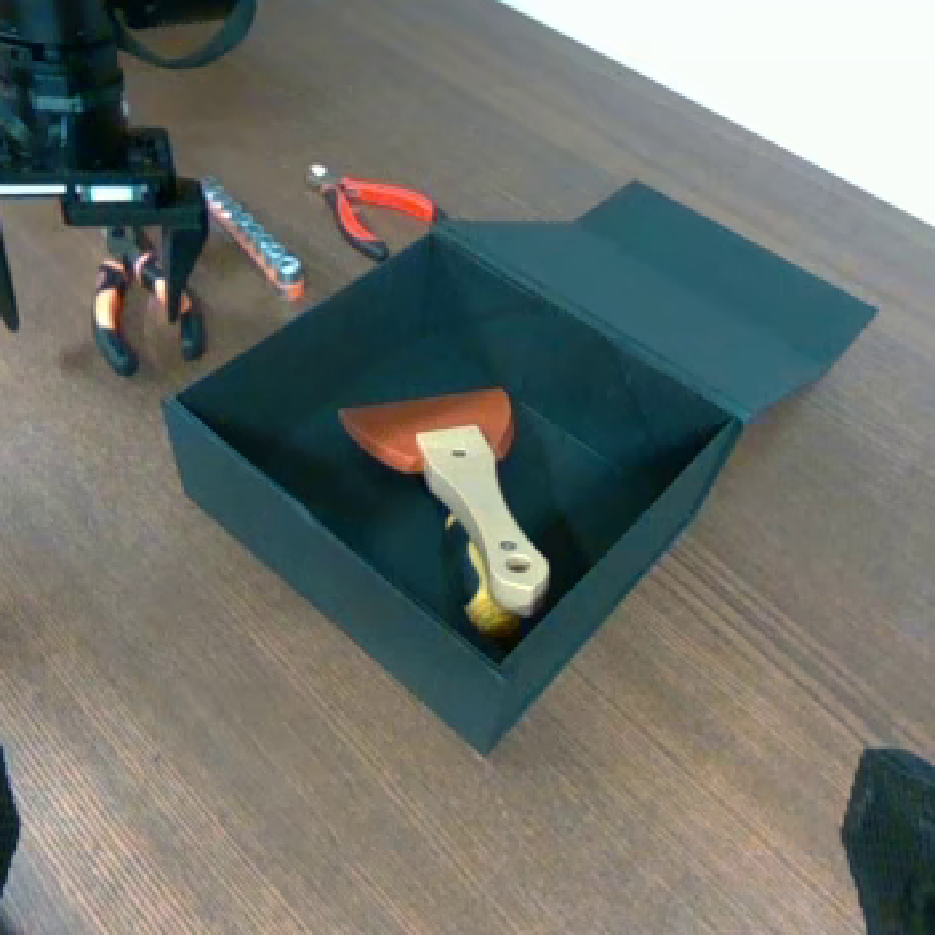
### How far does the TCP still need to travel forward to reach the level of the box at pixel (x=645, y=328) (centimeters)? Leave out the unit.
37.5

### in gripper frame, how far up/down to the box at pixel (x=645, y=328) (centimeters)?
down by 4.8

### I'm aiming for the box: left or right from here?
right

